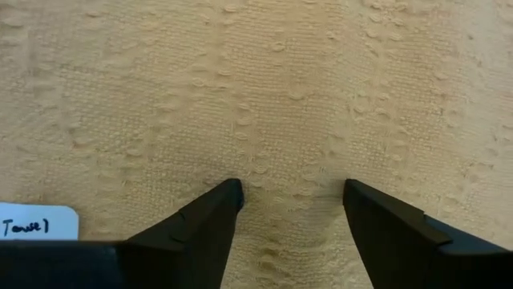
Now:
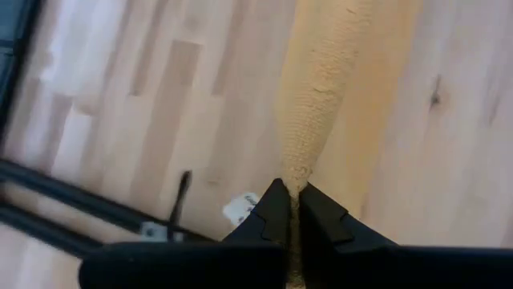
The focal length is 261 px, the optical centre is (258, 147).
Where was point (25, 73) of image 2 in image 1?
out of view
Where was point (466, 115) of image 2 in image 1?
out of view
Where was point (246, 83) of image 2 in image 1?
out of view
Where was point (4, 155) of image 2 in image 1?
out of view
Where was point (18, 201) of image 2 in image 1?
out of view
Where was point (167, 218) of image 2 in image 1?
out of view
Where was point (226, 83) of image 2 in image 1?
out of view
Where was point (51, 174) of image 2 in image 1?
out of view
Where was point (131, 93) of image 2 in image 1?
out of view
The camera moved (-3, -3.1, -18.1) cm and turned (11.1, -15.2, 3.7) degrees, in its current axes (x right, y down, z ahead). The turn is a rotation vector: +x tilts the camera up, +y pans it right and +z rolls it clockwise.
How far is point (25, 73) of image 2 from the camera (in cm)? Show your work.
In image 1: out of view, so can't triangulate
Estimated depth: about 37.5 cm
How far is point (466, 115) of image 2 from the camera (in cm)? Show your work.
In image 1: out of view, so can't triangulate
Estimated depth: about 25.3 cm
